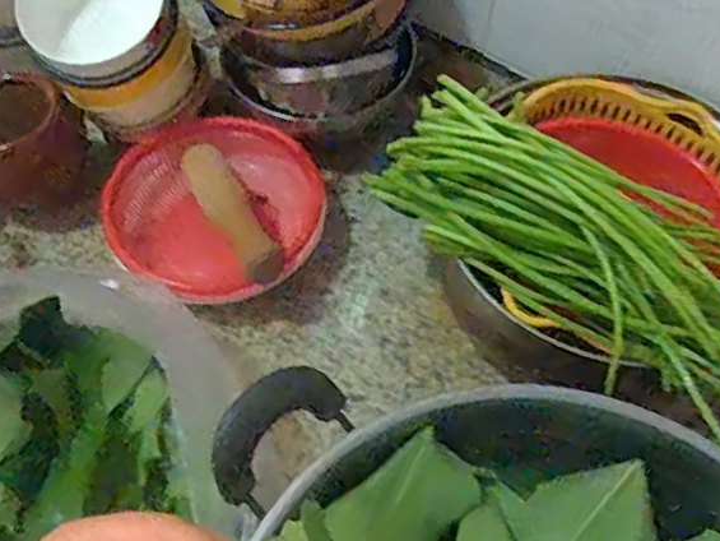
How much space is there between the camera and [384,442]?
17.44 inches

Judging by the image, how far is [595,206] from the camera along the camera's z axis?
1.478 ft

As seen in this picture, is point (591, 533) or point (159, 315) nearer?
point (591, 533)

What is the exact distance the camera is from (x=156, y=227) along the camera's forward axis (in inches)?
25.59

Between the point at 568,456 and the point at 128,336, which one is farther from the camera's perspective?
the point at 128,336

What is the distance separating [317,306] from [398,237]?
0.327 feet

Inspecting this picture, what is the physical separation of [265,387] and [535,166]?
212mm

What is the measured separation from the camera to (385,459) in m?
0.445

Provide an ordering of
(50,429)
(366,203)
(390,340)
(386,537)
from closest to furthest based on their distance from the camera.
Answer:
(386,537)
(50,429)
(390,340)
(366,203)

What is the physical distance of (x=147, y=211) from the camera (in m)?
0.644

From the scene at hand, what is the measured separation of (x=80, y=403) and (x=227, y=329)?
123 millimetres

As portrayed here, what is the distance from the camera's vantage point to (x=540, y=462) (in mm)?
457

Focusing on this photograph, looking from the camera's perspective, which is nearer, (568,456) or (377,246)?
(568,456)

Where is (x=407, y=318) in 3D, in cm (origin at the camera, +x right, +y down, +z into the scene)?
(3.8, 3.9, 61.0)

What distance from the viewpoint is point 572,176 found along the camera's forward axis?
0.455 metres

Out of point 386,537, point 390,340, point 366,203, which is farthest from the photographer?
point 366,203

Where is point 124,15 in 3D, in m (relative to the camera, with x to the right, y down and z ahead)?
(-0.208, -0.225, 0.641)

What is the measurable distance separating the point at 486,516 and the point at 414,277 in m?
0.231

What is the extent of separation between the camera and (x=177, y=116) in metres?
0.635

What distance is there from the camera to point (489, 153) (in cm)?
46.9

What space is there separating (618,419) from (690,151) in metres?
0.224

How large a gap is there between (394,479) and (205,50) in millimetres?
383

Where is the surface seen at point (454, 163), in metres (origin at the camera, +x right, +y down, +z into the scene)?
(0.060, -0.068, 0.474)
